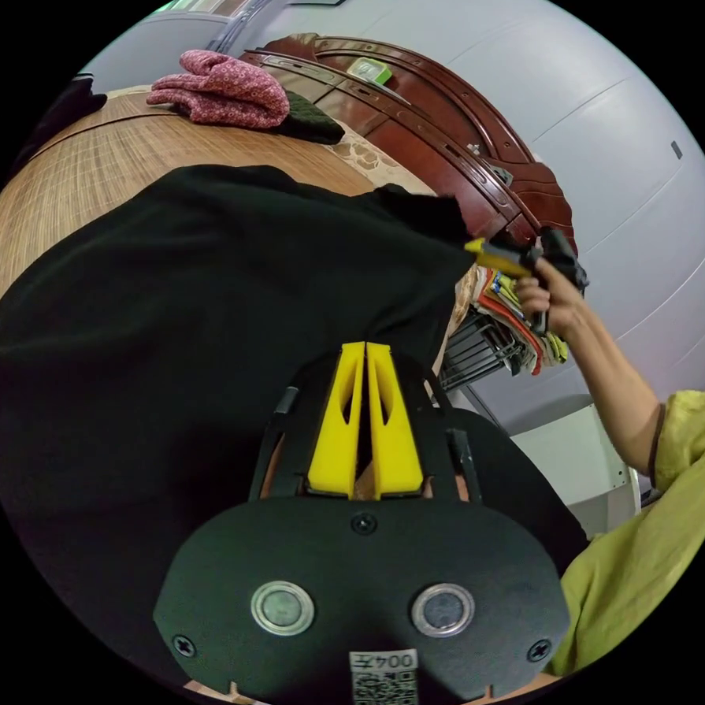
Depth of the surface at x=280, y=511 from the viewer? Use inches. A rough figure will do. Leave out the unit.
2
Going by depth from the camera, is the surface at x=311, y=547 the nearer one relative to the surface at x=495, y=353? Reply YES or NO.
YES
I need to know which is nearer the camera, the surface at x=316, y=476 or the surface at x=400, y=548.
surface at x=400, y=548
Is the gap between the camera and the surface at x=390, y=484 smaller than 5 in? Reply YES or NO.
YES
